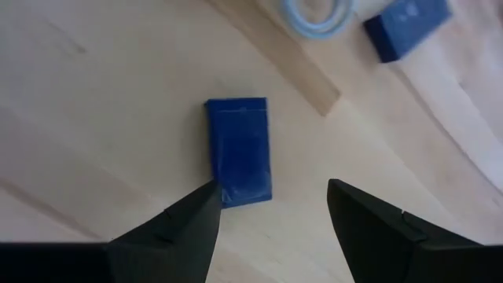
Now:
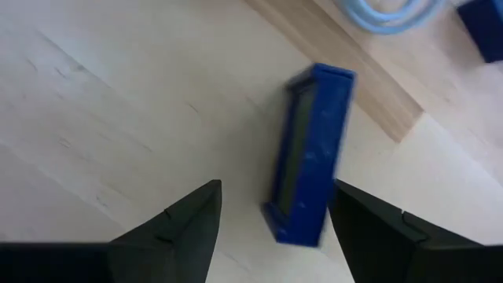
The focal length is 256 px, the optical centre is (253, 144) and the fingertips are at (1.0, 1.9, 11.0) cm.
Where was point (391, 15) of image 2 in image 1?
[319, 25]
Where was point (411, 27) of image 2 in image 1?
[332, 33]
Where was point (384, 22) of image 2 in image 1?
[315, 30]
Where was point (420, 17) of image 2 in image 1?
[338, 26]
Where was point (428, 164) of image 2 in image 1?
[344, 133]
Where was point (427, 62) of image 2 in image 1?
[343, 59]
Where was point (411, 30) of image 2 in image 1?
[332, 36]
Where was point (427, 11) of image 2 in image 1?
[342, 21]
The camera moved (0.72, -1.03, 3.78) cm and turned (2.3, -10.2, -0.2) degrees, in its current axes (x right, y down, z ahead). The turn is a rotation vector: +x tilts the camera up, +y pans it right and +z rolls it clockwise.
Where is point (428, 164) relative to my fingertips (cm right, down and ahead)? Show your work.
In image 1: (344, 133)
Lens distortion: small
Without the rotation = (344, 133) rotated by (-2.3, 10.2, 0.2) degrees = (399, 143)
Parallax in x = 399 − 428 = -29 px
Pixels from centre = 399 − 253 = 146 px
Depth = (focal length × move right − pixels from centre × move ahead) / parallax = (256 × 0.72 − 146 × 3.78) / (-29) = (184.32 − 551.88) / (-29) = -367.56 / (-29) = 12.7 cm
Right of the camera = (x − centre x) × depth / focal length = (428 − 253) × 12.7 / 256 = 8.7 cm
Down from the camera = (y − centre y) × depth / focal length = (164 − 144) × 12.7 / 256 = 1.0 cm
From the fingertips = (right, down, depth) − fingertips = (8.7, 1.0, 12.7) − (1.0, 1.9, 11.0) = (7.7, -0.9, 1.7) cm
Would the fingertips close on that exact spot? no
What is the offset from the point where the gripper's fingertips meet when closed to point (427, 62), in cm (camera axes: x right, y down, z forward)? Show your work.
In image 1: (343, 59)
Lens distortion: small
Without the rotation = (343, 59) rotated by (-2.3, 10.2, 0.2) degrees = (397, 64)
Parallax in x = 397 − 427 = -30 px
Pixels from centre = 397 − 253 = 144 px
Depth = (focal length × move right − pixels from centre × move ahead) / parallax = (256 × 0.72 − 144 × 3.78) / (-30) = (184.32 − 544.32) / (-30) = -360 / (-30) = 12.0 cm
Right of the camera ≈ 8.3 cm
Down from the camera ≈ -3.9 cm
From the fingertips = (right, down, depth) − fingertips = (8.3, -3.9, 12.0) − (1.0, 1.9, 11.0) = (7.3, -5.8, 1.0) cm
Would the fingertips close on that exact spot? no
